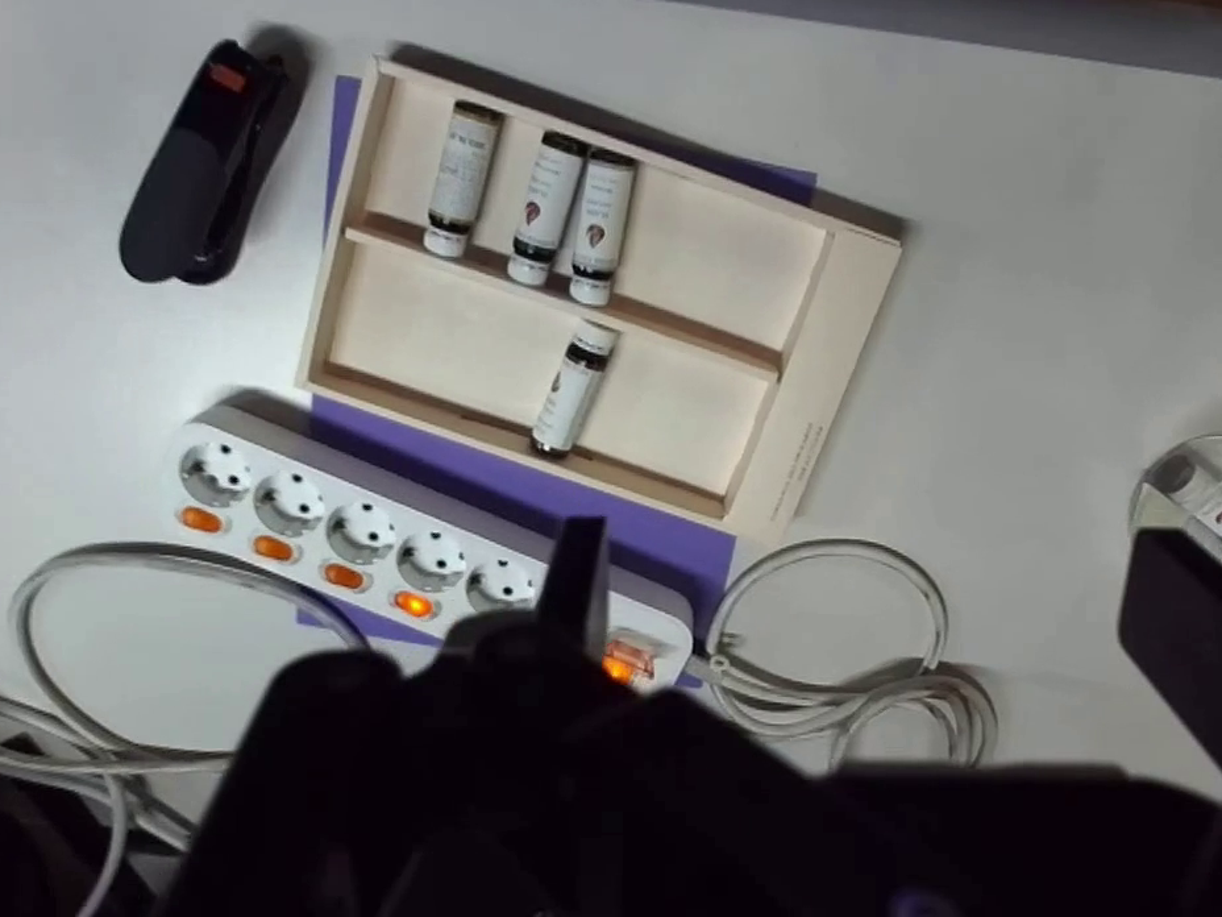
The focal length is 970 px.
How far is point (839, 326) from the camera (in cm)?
51.8
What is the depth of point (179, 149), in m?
0.48
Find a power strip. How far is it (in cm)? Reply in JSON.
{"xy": [431, 556], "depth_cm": 58.4}
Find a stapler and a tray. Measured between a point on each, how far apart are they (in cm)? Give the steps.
Stapler: at (187, 179), depth: about 48.8 cm
Tray: at (832, 336), depth: about 52.0 cm
Gap in the image plane: about 33.9 cm
Depth gap = 52.0 - 48.8 = 3.2 cm
Distance = sqrt(gap in the image plane^2 + depth gap^2) = sqrt(33.9^2 + 3.2^2) = 34.1 cm
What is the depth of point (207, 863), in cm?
8.1
